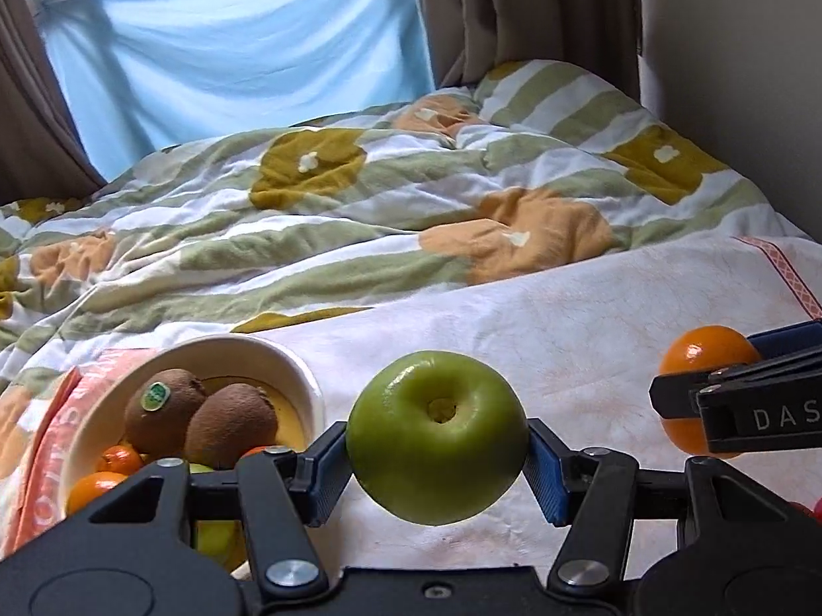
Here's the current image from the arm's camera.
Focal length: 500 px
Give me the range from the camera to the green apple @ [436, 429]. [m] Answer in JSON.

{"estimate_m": 0.125}

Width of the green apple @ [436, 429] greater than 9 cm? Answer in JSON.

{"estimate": false}

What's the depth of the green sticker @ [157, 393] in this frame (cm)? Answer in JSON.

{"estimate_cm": 28.0}

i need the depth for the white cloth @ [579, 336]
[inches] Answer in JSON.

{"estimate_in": 13.0}

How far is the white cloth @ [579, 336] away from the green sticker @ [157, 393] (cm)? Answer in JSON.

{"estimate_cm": 28.5}

